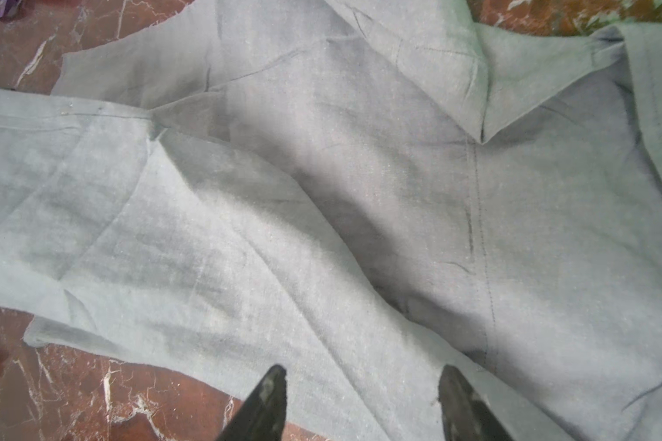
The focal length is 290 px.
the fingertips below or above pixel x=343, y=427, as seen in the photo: above
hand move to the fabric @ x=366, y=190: 0.3 inches to the right, then 0.3 inches up, then 5.0 inches forward
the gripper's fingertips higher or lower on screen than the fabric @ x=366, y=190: lower
